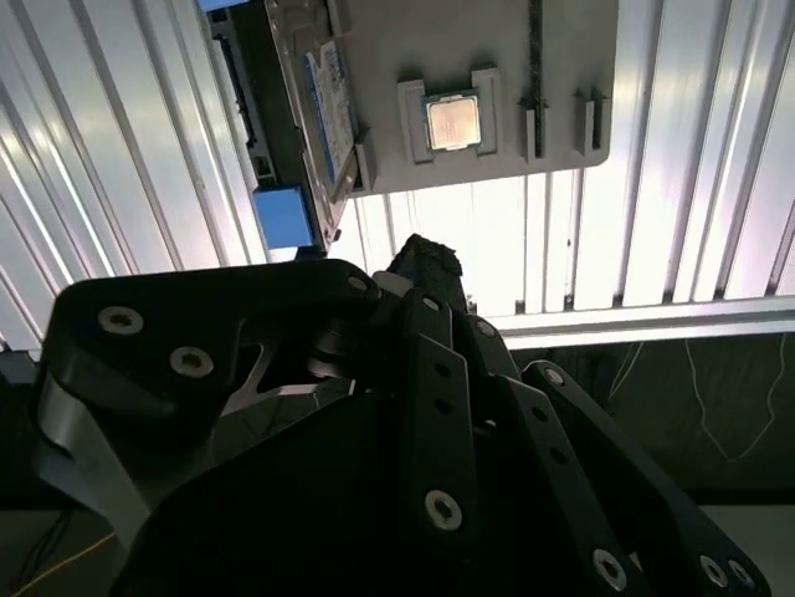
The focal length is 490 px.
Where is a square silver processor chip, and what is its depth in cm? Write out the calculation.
Position in the image: (454, 115)
Edges: (450, 95), (456, 148)
Size in pixels = √((456 - 450)² + (148 - 95)²) = 53 px
Physical size ≈ 3.3 cm
Distance from the camera = focal length · physical size / size in pixels = 490 · 3.3 / 53 = 30.5 cm
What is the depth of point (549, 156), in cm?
33.8
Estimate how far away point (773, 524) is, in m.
1.685
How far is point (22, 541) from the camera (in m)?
1.692
